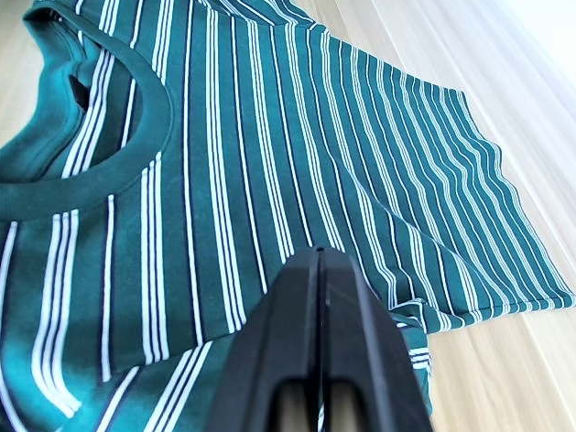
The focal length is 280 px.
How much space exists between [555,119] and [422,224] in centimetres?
48.7

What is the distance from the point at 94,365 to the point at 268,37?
306 mm

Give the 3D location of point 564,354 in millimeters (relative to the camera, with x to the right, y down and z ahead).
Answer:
(246, 123, 228)

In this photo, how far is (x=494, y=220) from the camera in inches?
11.22

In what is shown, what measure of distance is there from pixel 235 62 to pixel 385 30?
28.0 cm

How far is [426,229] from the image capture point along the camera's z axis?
0.790ft

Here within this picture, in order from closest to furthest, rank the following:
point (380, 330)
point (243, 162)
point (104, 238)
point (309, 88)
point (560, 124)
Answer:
point (380, 330)
point (104, 238)
point (243, 162)
point (309, 88)
point (560, 124)

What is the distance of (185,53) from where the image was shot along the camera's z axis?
0.237 m

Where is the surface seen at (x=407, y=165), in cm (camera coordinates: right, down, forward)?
(11.9, -5.0, 27.8)

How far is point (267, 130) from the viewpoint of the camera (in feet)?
0.746

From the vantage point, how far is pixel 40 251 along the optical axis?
12.9 centimetres

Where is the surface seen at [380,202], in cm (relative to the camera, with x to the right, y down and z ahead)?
(7.9, -1.1, 23.7)

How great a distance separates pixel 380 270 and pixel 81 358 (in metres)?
0.174

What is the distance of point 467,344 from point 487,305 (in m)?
0.040

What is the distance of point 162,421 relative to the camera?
100mm

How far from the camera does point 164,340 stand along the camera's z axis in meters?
0.129

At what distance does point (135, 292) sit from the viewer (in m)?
0.137

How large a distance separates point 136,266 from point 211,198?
59 millimetres

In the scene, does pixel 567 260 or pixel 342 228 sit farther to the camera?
pixel 567 260

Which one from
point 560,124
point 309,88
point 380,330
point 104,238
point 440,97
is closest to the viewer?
point 380,330

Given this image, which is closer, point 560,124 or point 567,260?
point 567,260

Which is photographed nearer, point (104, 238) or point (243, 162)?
point (104, 238)

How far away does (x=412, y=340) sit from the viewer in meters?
0.152
